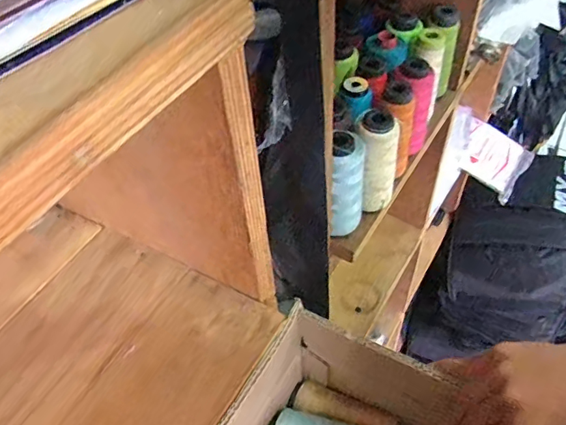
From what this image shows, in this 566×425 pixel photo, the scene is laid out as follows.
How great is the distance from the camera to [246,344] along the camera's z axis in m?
0.418

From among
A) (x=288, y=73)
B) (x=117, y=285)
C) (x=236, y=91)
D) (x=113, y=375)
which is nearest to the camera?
(x=236, y=91)

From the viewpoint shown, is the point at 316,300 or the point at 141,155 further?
the point at 316,300

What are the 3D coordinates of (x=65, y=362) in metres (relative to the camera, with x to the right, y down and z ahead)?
(-0.177, 0.123, 0.413)

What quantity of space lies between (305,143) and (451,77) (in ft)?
1.206

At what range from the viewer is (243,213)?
1.190ft

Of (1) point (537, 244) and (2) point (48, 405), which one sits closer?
(2) point (48, 405)

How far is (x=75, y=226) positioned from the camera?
1.677ft

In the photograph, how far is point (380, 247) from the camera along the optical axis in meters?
0.866

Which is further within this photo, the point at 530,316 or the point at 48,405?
the point at 530,316

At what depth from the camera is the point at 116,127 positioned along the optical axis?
18.2cm

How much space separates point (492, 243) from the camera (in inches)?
46.34

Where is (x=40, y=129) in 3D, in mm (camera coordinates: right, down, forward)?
(-73, -24, 158)

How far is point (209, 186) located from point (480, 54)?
0.546m

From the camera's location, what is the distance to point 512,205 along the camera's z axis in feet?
3.834

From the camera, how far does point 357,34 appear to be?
58.0 centimetres

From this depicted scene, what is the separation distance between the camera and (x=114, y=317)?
438 millimetres

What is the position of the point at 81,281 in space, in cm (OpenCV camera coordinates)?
(-18.4, 6.5, 46.9)

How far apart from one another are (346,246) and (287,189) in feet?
0.363

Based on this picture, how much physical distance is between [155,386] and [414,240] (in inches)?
24.47

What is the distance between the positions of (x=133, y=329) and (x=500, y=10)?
684mm

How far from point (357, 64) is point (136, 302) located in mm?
340

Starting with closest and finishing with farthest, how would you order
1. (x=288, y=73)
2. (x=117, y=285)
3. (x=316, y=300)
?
(x=288, y=73) → (x=117, y=285) → (x=316, y=300)
